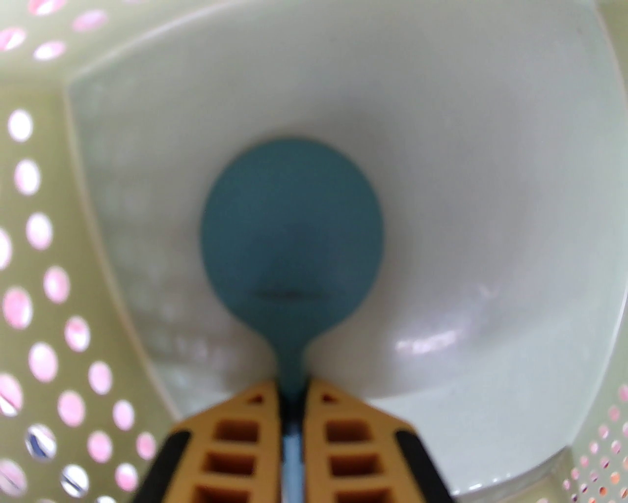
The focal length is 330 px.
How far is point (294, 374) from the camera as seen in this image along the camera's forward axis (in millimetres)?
78

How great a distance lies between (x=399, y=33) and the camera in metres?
0.066

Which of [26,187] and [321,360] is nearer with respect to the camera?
[26,187]

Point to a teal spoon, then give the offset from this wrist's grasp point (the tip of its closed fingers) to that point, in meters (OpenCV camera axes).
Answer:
[292,239], offset (-0.003, -0.048, -0.022)

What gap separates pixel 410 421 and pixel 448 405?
0.046 feet

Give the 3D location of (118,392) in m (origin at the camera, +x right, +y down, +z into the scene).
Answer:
(-0.053, 0.047, 0.079)

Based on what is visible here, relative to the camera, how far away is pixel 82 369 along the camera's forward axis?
0.227ft

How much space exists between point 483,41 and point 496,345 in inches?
3.55

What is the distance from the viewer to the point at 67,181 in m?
0.077

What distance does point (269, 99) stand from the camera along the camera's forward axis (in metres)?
0.073

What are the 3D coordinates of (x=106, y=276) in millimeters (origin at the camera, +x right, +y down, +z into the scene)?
(-58, 12, 87)

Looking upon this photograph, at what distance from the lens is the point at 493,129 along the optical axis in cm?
6.9

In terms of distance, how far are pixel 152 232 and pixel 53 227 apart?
30 millimetres

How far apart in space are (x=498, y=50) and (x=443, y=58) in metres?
0.019

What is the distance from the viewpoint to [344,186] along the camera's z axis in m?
0.068

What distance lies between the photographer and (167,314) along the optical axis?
3.59 inches
